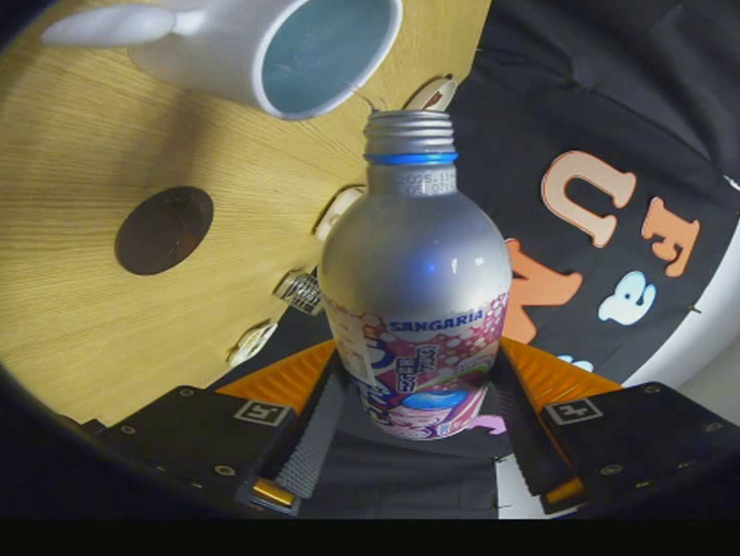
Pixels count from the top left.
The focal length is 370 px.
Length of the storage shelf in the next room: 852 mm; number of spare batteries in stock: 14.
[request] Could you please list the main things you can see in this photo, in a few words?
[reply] A bottle, gripper jaws, a pale mug-like container, a wooden surface, a dark round disc and letter cutouts.
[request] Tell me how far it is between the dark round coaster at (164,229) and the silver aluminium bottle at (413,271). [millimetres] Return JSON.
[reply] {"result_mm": 274}
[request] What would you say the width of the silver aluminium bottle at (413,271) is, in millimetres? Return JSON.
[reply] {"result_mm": 53}
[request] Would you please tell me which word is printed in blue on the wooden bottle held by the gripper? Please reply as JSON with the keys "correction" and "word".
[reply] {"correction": "The bottle is metallic, not wooden.", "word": "SANGARIA"}
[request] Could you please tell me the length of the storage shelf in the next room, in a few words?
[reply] It is 852 mm.
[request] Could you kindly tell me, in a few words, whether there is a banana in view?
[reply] No, there isn't.
